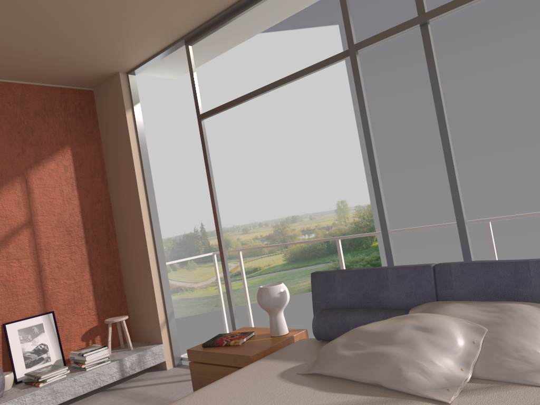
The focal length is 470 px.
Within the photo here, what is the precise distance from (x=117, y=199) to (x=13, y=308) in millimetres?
1486

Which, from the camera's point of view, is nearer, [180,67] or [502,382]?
[502,382]

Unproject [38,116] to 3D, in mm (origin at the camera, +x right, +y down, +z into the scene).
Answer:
(-2390, -891, 4833)

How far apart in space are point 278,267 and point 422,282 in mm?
19717

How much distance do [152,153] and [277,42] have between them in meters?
8.11

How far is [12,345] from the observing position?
14.1ft

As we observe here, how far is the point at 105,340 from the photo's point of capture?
499 cm

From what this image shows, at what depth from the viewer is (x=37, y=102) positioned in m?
4.85

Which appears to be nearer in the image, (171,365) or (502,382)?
(502,382)

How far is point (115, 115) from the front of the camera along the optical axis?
16.6 feet

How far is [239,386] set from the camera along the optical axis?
7.49 feet

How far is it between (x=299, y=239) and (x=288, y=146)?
449 cm

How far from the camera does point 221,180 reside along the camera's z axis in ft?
72.1

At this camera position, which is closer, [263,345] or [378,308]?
[378,308]

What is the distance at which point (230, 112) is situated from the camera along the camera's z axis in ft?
72.9

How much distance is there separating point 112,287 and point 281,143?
17.9 m

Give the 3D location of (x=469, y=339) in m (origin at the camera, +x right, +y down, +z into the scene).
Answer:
(0.84, 0.58, 1.98)

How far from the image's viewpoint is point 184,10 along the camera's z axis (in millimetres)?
3837

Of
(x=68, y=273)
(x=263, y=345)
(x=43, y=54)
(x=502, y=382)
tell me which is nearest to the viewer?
(x=502, y=382)

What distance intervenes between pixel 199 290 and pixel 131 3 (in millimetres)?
18900

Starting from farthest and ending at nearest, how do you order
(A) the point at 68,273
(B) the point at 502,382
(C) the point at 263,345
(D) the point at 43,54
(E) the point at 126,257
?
(E) the point at 126,257
(A) the point at 68,273
(D) the point at 43,54
(C) the point at 263,345
(B) the point at 502,382

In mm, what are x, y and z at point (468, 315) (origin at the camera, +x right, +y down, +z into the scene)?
(897, 511, 2113)

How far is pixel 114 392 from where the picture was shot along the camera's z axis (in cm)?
438
